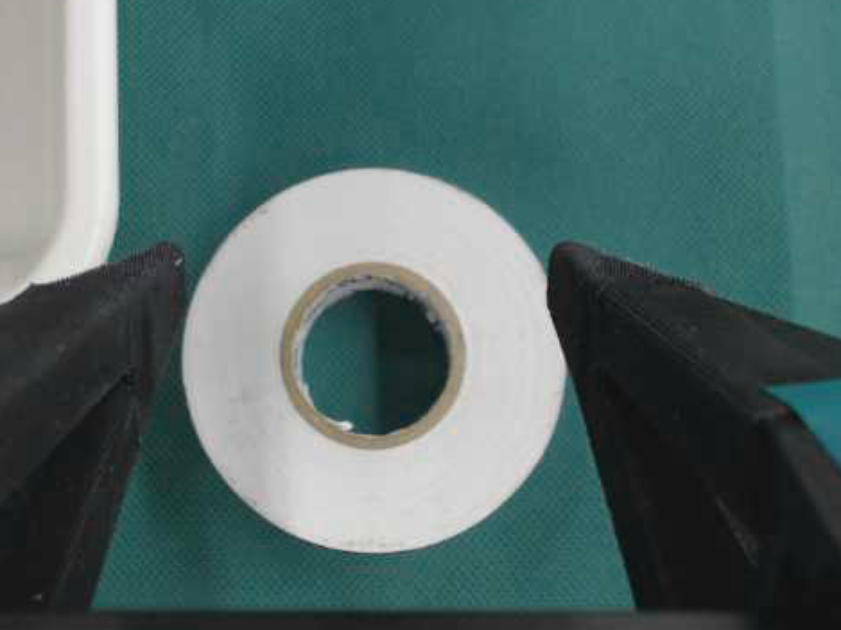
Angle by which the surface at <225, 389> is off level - 1 degree
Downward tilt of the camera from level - 82 degrees
